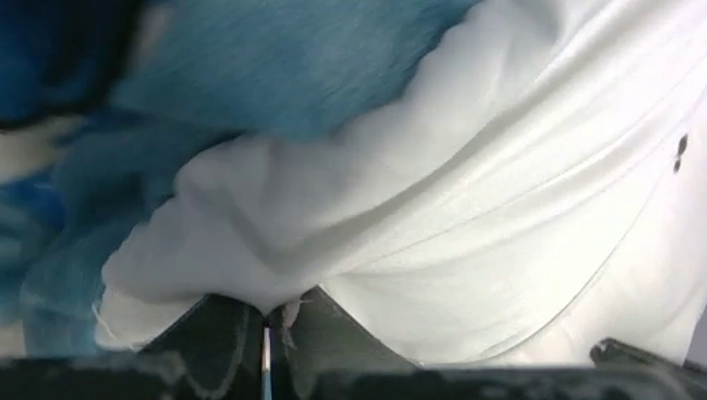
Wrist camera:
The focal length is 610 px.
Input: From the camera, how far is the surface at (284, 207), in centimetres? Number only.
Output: 10.7
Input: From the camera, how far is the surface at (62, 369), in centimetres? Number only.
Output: 3.2
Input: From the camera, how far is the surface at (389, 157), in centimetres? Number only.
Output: 11.1
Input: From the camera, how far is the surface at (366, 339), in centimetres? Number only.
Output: 8.7
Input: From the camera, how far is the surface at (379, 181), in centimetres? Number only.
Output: 11.1
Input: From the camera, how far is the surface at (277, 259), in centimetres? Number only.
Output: 10.7
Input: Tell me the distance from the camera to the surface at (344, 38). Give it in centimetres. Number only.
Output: 10.7
